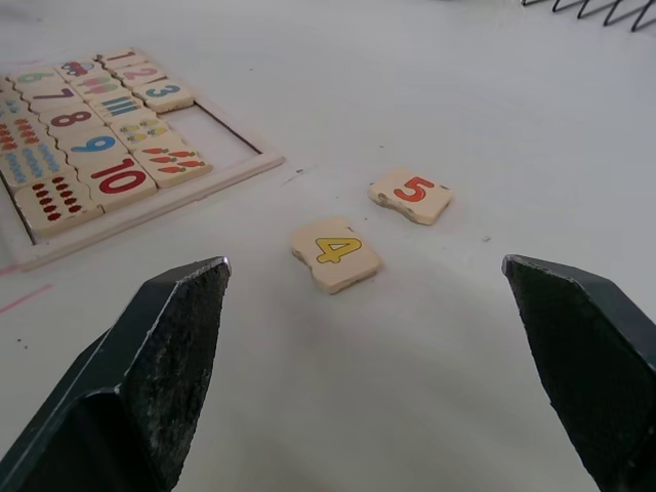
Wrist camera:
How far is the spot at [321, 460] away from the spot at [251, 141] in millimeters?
170 mm

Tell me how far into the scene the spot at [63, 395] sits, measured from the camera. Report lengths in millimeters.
56 mm

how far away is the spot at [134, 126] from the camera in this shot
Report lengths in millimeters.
229 mm

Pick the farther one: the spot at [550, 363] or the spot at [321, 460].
The spot at [321, 460]

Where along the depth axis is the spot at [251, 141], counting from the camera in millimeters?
226 mm

